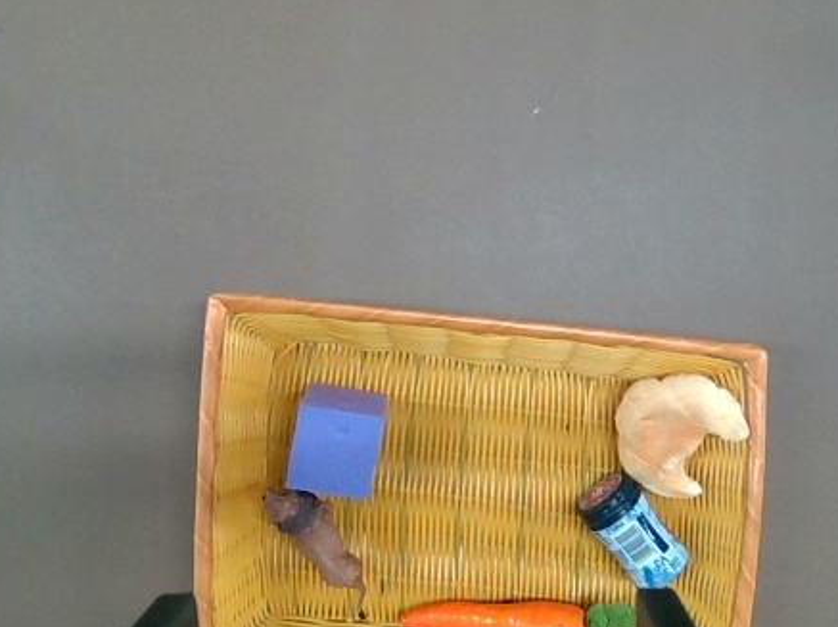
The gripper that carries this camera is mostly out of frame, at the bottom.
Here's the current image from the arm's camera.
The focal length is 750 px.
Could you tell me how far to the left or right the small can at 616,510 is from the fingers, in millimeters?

121 mm to the right

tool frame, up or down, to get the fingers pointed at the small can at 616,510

down

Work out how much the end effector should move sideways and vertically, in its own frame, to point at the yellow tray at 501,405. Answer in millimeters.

39 mm to the right, 46 mm down

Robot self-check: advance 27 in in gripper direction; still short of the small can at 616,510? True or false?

false

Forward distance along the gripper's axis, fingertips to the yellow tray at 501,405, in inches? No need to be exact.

16 in

